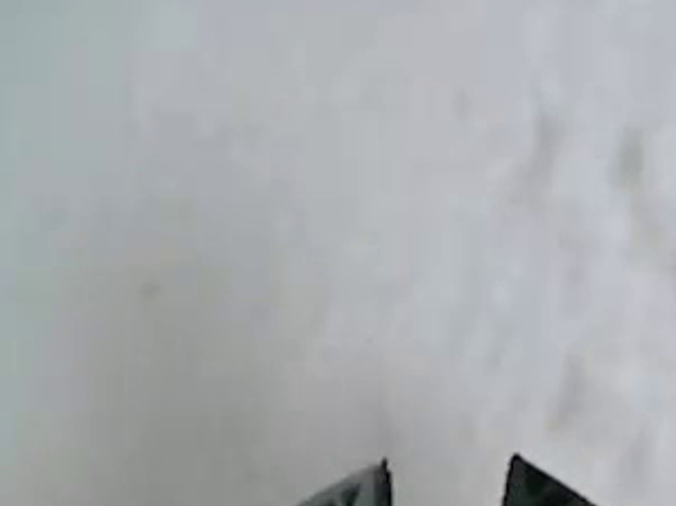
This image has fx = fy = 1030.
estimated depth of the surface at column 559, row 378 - 17 cm
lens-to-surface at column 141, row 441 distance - 19 cm
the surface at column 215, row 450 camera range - 19 cm
